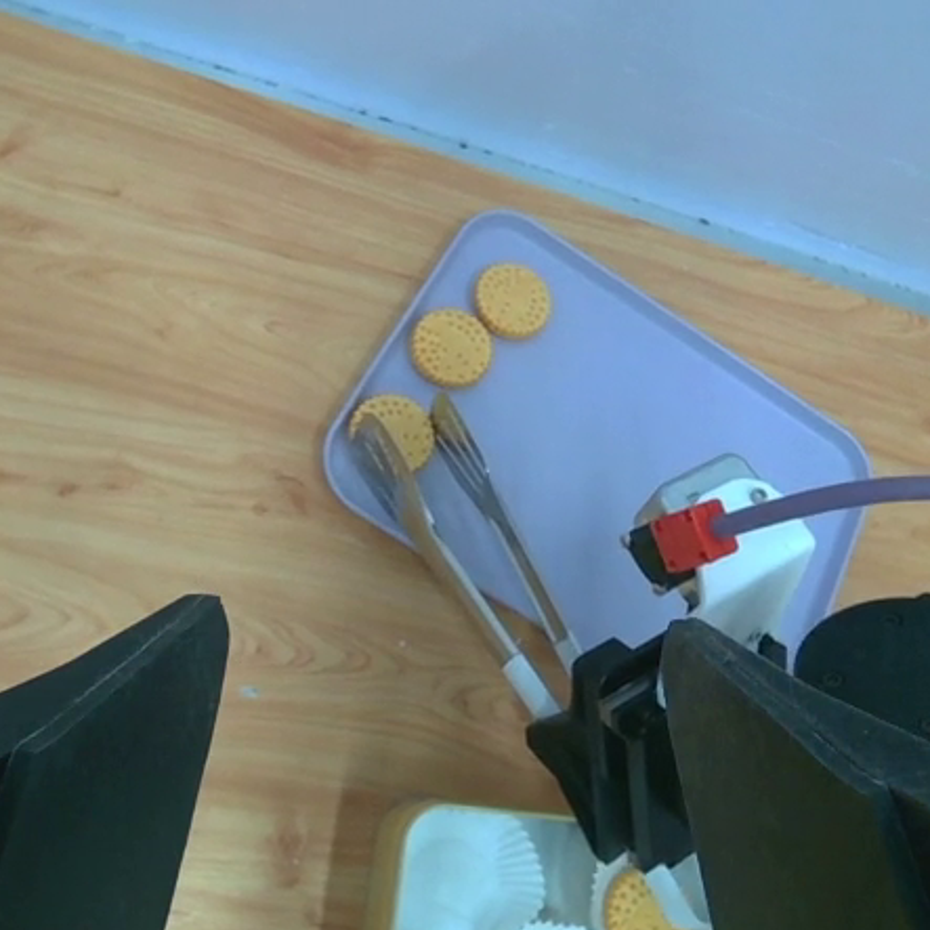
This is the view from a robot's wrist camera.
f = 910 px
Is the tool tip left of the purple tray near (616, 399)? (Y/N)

Y

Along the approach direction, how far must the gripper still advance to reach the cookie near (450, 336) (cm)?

Looks like 33 centimetres.

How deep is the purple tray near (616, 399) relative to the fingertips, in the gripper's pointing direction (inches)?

13 inches from the fingertips.

